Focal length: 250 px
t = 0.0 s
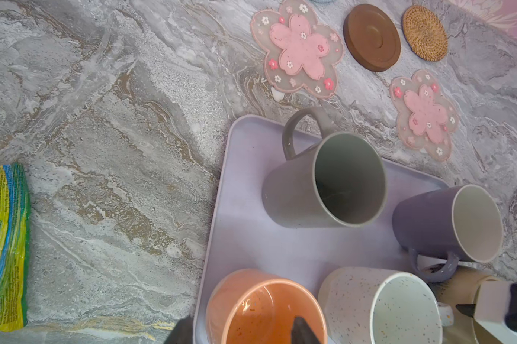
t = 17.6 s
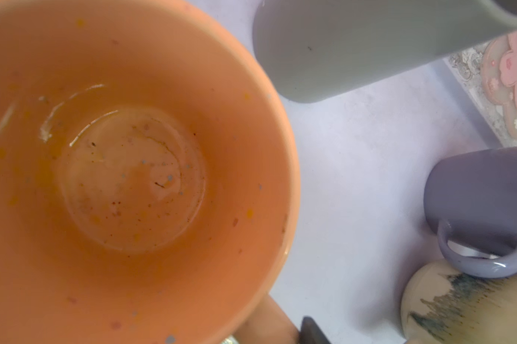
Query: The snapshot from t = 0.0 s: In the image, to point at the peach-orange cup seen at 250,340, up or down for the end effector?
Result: down
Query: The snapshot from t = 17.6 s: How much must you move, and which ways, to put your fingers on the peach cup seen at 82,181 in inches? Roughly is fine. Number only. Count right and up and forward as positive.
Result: -3, 1, 2
